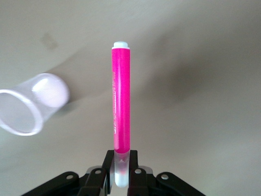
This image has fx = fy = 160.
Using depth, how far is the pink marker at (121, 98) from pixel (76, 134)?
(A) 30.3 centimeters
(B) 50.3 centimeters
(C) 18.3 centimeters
A
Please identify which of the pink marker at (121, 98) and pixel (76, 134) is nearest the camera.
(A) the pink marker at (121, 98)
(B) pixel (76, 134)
A
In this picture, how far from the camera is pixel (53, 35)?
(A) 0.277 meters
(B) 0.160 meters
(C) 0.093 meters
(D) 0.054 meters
A
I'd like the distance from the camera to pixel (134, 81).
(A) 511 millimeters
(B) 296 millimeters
B
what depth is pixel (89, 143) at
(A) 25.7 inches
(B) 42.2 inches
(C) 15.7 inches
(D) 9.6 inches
C
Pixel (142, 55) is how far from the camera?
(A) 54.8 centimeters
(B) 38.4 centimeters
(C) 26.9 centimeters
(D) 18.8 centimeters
C
